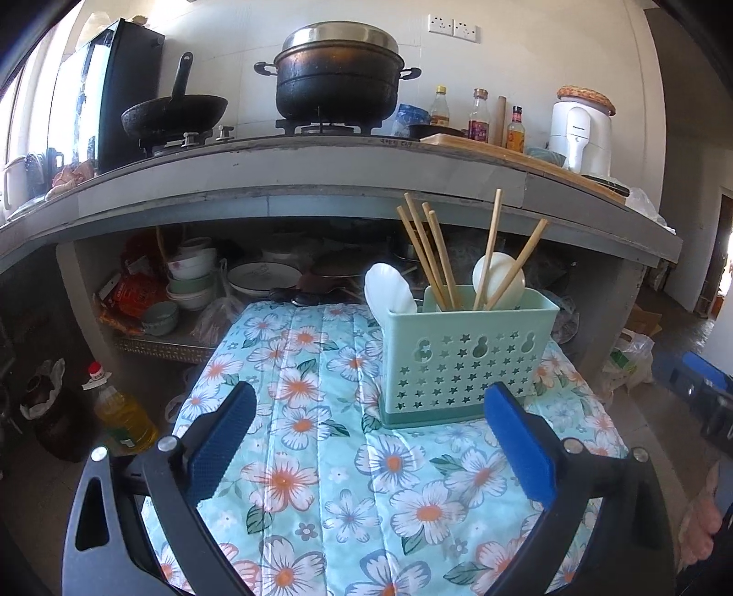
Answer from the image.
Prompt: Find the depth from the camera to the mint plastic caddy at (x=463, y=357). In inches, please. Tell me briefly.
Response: Maybe 10.1 in.

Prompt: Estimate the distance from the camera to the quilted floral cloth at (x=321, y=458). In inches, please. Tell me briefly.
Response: Roughly 9.6 in.

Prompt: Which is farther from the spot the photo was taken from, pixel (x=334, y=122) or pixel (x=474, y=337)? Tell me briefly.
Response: I'd go with pixel (x=334, y=122).

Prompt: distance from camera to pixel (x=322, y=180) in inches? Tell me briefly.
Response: I'd estimate 12.9 in.

